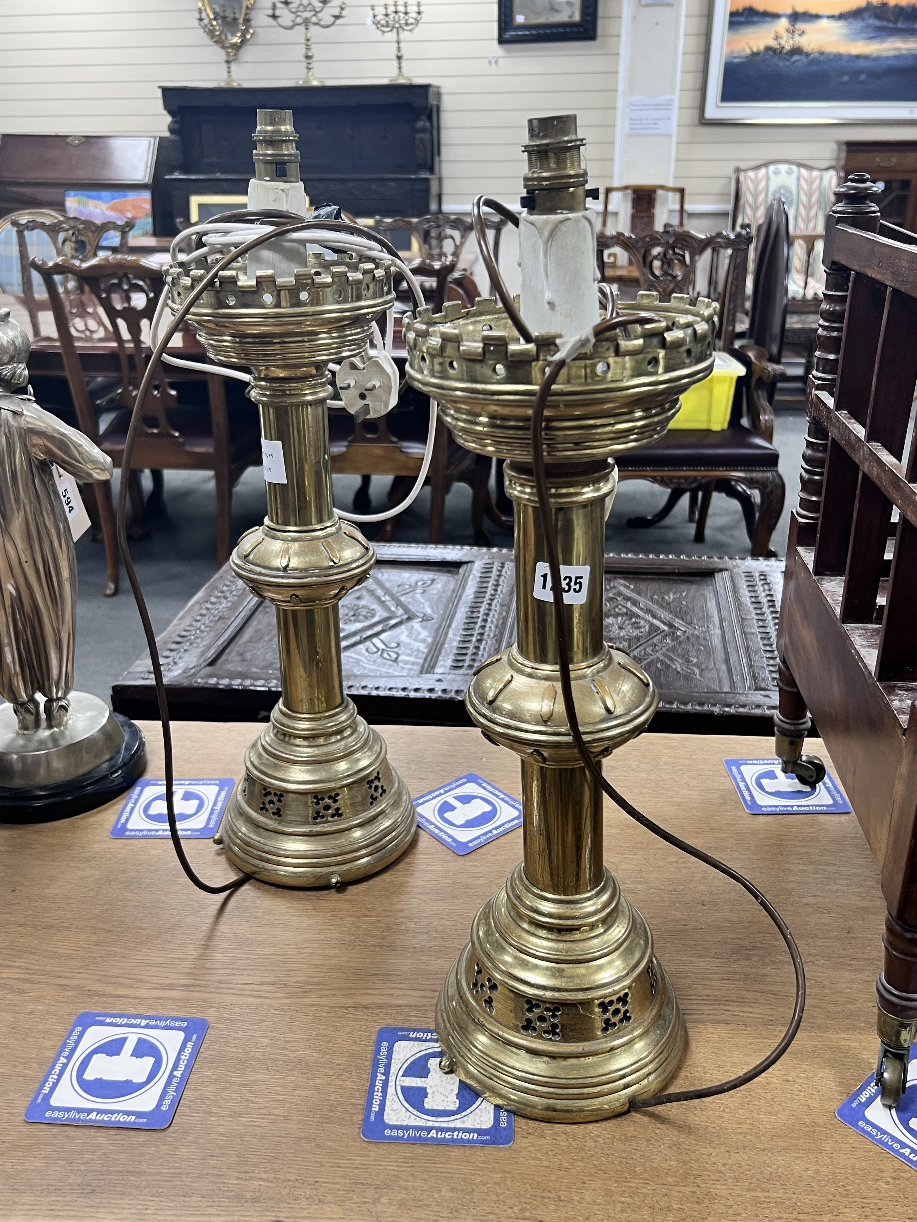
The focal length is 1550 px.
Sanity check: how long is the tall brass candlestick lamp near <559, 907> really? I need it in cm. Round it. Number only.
60
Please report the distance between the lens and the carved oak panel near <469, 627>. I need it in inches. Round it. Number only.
64
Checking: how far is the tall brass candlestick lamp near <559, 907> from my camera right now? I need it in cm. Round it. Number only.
97
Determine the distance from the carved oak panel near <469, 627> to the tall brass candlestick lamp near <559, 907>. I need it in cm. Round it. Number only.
67
